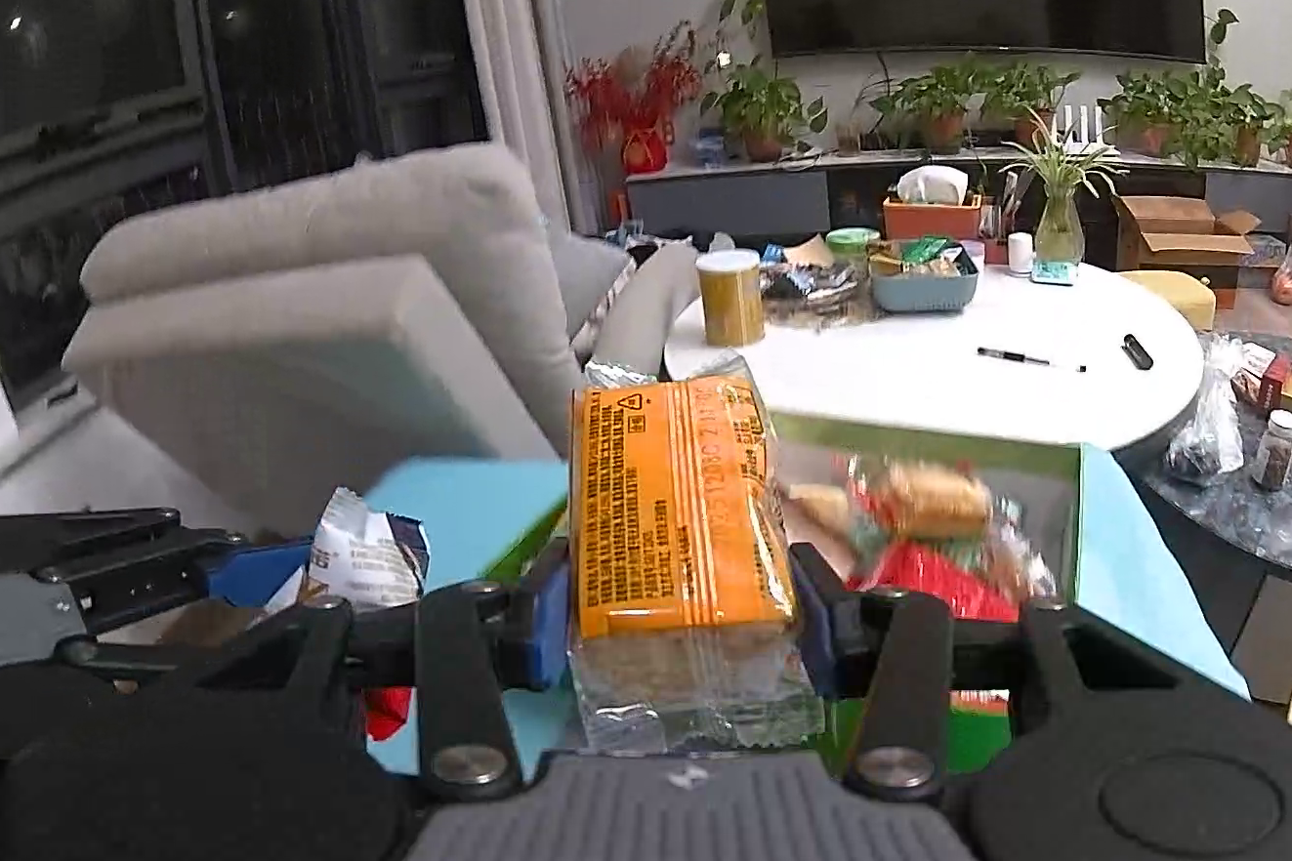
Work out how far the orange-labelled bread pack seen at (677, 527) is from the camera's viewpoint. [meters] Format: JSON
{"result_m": 0.127}
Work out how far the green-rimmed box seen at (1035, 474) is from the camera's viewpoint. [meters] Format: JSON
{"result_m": 0.395}
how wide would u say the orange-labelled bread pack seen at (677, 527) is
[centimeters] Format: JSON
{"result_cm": 3.8}
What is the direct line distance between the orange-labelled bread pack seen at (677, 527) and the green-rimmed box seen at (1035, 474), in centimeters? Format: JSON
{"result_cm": 34.2}
